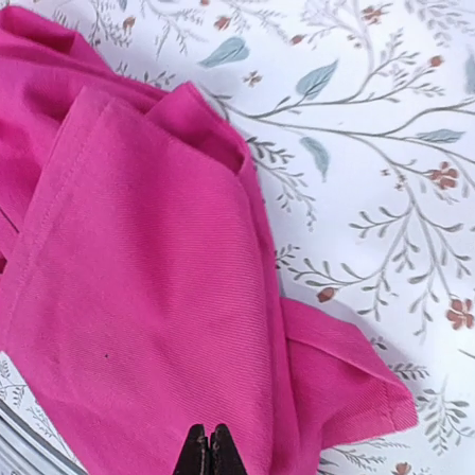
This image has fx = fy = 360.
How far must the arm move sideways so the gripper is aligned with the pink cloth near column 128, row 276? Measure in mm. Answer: 41 mm left
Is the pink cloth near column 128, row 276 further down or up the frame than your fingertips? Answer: up
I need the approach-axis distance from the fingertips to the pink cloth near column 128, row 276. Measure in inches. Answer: 4.1 in
